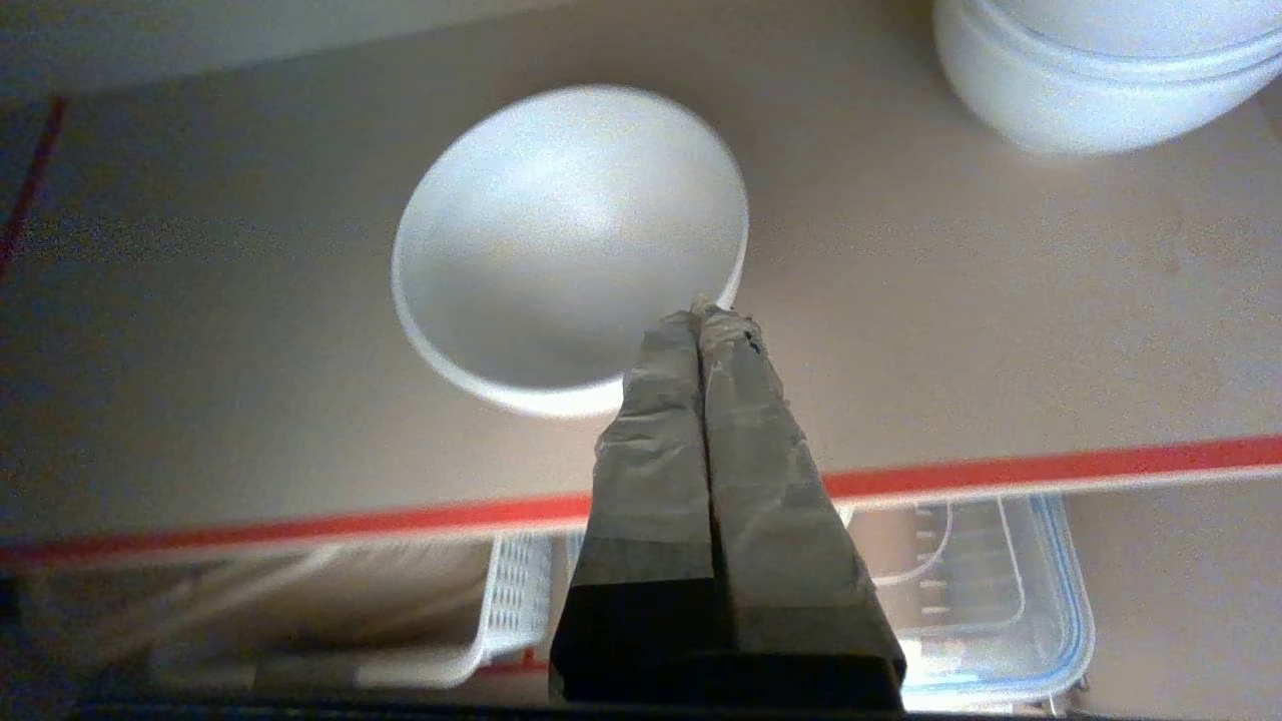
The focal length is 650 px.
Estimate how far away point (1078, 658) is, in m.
0.35
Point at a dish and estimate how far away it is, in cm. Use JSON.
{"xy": [572, 241], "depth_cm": 26.3}
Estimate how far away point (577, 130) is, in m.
0.25
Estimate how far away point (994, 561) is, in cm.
40.5
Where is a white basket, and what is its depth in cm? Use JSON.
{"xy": [400, 621], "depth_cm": 46.0}
